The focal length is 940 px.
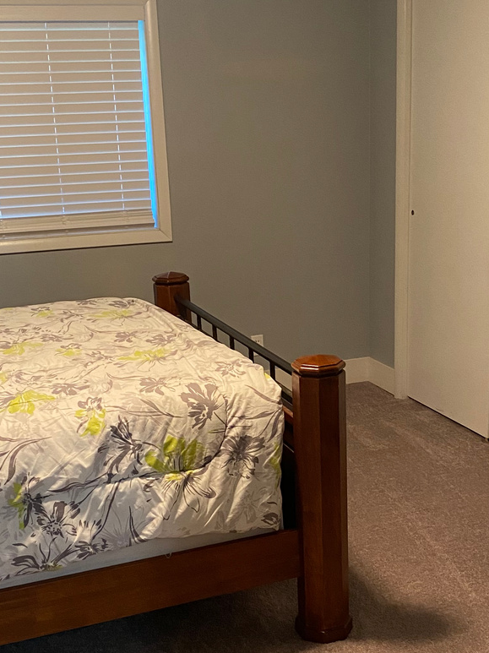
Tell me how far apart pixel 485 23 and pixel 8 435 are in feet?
8.66

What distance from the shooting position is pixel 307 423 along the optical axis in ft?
8.46

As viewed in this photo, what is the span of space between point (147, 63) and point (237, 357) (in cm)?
205

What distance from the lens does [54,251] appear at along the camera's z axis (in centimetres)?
441

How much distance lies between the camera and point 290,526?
8.90ft

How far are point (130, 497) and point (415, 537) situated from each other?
1254 mm

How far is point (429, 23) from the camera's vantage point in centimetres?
426

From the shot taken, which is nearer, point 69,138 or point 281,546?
point 281,546

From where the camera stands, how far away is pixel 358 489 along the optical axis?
12.1ft

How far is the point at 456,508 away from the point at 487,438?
75cm

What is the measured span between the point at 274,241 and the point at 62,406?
7.85ft

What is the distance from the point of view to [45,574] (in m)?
2.48

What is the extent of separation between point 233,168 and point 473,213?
3.95ft

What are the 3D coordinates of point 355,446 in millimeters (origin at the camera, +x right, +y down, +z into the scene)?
(497, 539, 4160)

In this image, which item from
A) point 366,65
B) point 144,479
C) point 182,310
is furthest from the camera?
point 366,65

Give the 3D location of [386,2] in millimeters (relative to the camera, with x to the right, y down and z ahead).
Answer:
(682, -1545, 4550)

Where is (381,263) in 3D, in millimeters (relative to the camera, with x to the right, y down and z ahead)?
(713, -327, 4868)

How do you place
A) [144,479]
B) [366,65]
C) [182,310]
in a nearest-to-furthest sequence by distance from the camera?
1. [144,479]
2. [182,310]
3. [366,65]

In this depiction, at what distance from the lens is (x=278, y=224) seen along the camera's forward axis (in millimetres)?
4736

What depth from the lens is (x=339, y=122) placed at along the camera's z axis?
475cm

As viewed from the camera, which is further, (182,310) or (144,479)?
(182,310)

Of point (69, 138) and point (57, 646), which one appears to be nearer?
point (57, 646)

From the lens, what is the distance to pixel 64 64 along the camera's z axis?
4327 mm
